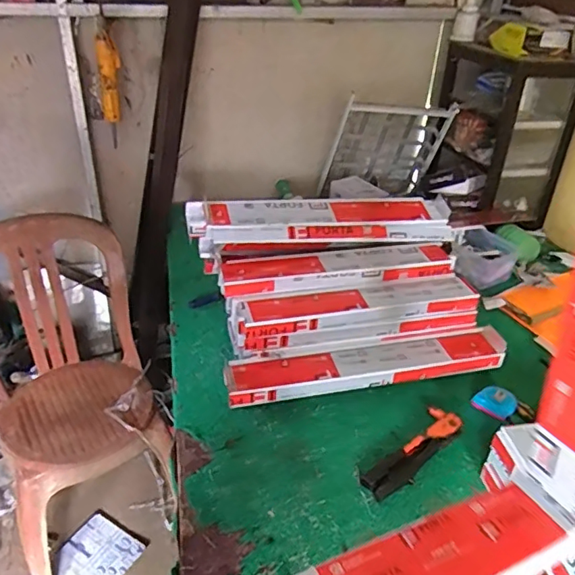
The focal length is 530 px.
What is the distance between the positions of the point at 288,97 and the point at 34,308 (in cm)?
111.8

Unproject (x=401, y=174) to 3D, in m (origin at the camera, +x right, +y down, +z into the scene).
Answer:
(0.424, -0.422, 1.983)

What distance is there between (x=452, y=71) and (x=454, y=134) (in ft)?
0.685

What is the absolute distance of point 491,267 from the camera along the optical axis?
4.766 feet

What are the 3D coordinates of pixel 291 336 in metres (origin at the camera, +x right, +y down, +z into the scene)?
(0.009, 0.100, 1.087)

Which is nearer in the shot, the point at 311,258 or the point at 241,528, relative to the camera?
the point at 241,528

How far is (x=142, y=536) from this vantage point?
4.921 ft

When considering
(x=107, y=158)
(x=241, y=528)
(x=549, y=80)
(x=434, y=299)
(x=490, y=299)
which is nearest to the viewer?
(x=241, y=528)

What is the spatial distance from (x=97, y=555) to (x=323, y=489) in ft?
2.878

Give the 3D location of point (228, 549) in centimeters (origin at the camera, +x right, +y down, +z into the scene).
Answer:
(-9.1, 40.1, 81.5)

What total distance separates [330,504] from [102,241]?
862 mm

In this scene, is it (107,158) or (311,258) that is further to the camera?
(107,158)

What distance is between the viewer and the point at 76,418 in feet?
4.242

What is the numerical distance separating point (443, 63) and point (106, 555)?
1893mm

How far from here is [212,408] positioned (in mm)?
1050

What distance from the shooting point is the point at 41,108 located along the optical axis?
5.188ft

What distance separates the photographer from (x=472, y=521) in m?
0.552

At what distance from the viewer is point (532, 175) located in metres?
1.628

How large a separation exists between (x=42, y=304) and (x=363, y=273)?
1.098 meters

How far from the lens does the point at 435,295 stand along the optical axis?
1.154 meters

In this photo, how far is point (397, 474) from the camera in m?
0.927

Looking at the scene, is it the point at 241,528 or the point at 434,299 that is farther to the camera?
the point at 434,299

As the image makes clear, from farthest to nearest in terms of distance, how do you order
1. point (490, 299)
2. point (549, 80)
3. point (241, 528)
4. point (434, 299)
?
1. point (549, 80)
2. point (490, 299)
3. point (434, 299)
4. point (241, 528)
